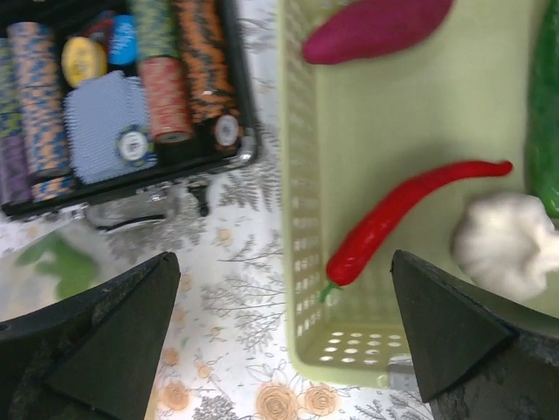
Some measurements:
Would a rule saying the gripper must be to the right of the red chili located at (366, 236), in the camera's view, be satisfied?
no

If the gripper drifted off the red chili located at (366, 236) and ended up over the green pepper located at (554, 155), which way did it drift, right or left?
right

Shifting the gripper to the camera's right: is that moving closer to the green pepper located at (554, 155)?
yes

